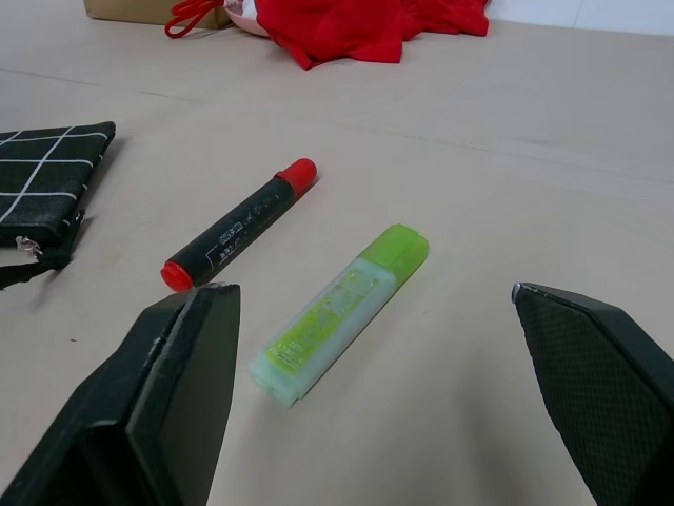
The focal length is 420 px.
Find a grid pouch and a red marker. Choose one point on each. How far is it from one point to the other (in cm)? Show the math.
Grid pouch: at (47, 166), depth ≈ 23.5 cm
Red marker: at (204, 257), depth ≈ 18.5 cm
Offset in the image plane ≈ 11.7 cm
Depth offset = 23.5 − 18.5 = 5.0 cm
Straight-line distance = √(offset in the image plane² + depth offset²) = √(11.7² + 5.0²) = 12.7 cm
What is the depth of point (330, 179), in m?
0.254
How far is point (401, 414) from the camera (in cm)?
14.2
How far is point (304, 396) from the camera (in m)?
0.148
